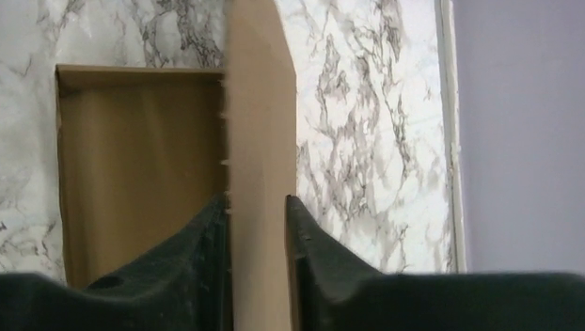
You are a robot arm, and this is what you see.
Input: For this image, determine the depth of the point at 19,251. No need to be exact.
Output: Approx. 31 cm
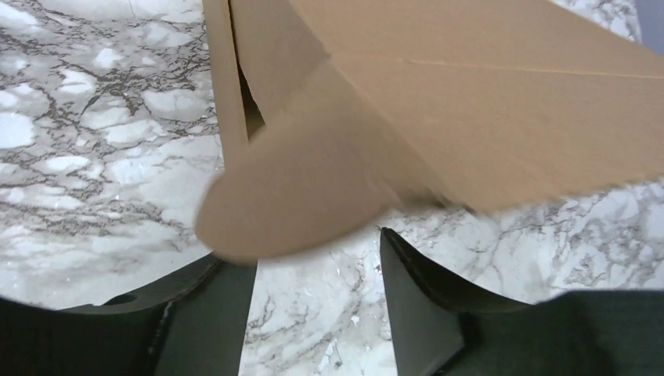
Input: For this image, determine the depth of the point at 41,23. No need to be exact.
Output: Approx. 20 cm
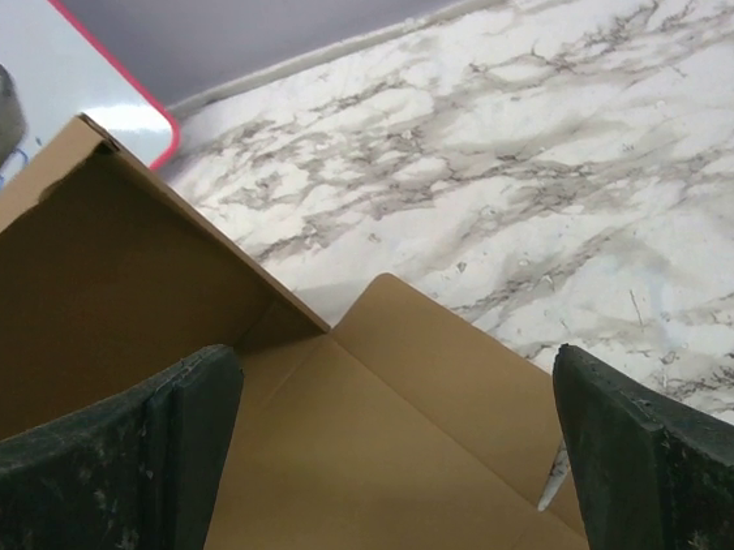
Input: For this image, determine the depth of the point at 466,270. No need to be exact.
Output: Approx. 36 cm
